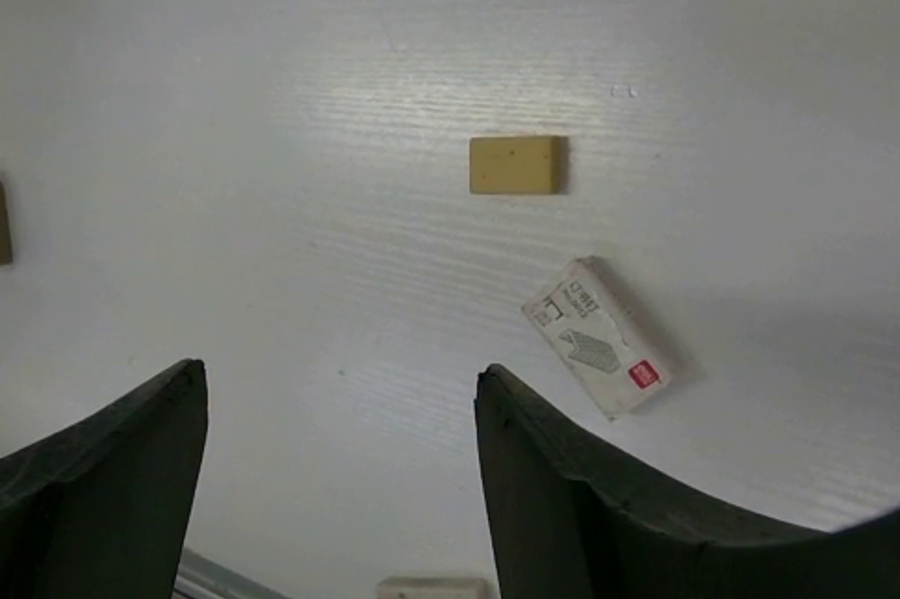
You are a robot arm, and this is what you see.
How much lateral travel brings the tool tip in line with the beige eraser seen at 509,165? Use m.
Right 0.058 meters.
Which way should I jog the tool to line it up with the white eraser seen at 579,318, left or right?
Right.
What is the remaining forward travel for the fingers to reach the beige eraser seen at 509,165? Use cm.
~13.1 centimeters.
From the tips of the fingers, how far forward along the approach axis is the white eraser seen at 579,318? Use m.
~0.083 meters.
